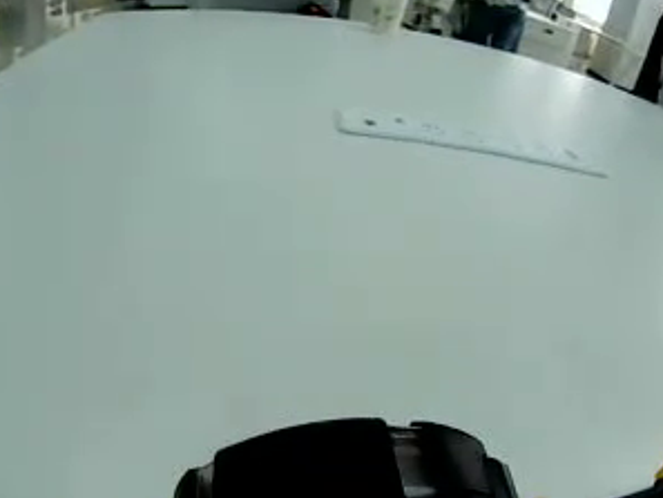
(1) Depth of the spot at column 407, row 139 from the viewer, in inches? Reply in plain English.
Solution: From the viewpoint of this photo, the spot at column 407, row 139 is 17.0 inches away.
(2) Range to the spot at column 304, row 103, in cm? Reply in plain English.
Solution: Along the camera's viewing axis, the spot at column 304, row 103 is 47.1 centimeters out.
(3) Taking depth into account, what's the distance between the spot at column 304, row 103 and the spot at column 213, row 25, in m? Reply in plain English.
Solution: In the real scene, the spot at column 304, row 103 and the spot at column 213, row 25 are separated by 0.424 meters, point to point.
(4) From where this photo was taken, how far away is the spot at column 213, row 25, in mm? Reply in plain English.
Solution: Seen from the camera, the spot at column 213, row 25 lies at a depth of 759 millimeters.
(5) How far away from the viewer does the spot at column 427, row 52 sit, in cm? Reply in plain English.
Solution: The distance from the camera to the spot at column 427, row 52 is 79.2 centimeters.
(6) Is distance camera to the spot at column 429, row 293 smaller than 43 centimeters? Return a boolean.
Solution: True
